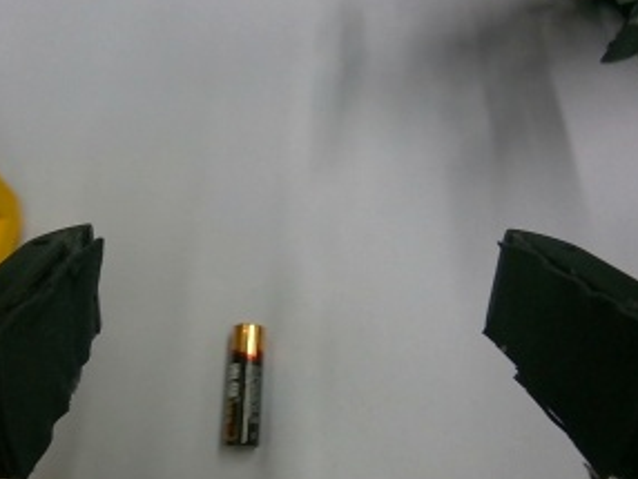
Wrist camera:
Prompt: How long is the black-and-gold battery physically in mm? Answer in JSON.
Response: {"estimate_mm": 48}

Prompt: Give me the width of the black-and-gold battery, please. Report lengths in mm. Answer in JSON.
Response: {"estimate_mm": 15}

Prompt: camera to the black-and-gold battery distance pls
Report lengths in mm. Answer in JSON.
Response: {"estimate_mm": 208}

